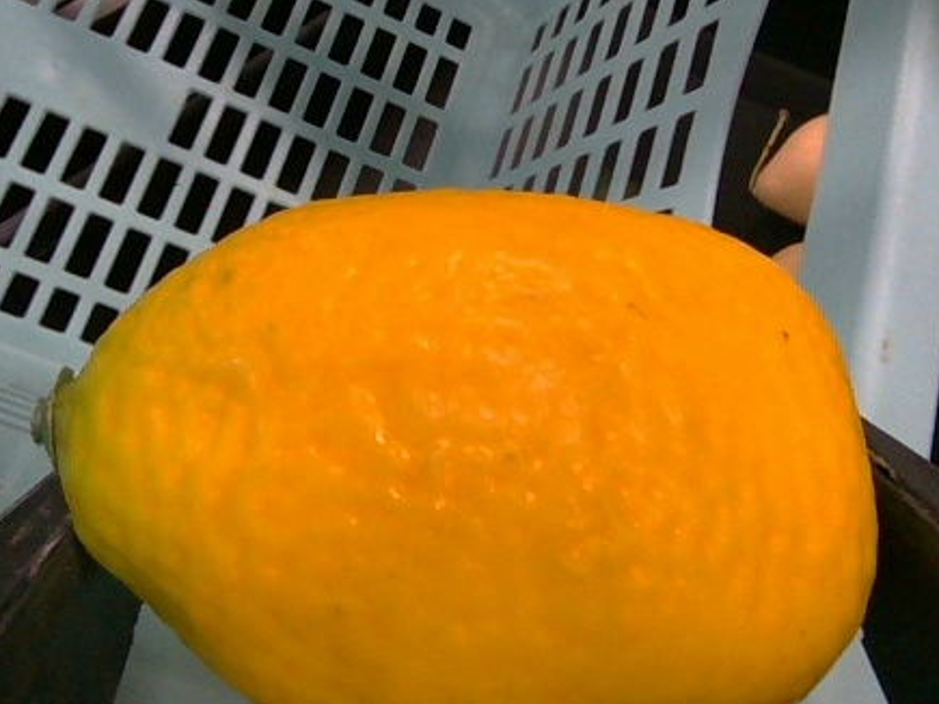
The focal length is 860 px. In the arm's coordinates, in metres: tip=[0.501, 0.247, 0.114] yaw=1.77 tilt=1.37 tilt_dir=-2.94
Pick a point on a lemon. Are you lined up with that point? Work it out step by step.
Lemon: pixel (469, 469)
Where the gripper would land if lowered vertically: (477, 436)
Error right in the image ~ -0.004 m
Error up in the image ~ -0.023 m
Image right, in the arm's axes = (cos(yaw), sin(yaw)) = (cos(1.77), sin(1.77)) = (-0.198, 0.980)
Image up, in the arm's axes = (-sin(yaw), cos(yaw)) = (-0.980, -0.198)
Move = error right * image right + error up * image up = -0.004 * (-0.198, 0.980) + (-0.023) * (-0.980, -0.198) = (0.023, 0.001) m
Target = tip + move = (0.501, 0.247) + (0.023, 0.001) = (0.524, 0.248) m
Length of the move = sqrt(0.023**2 + 0.001**2) = 0.023 m
Lined up (within 0.02 m)? 0.023 >= 0.02, so no
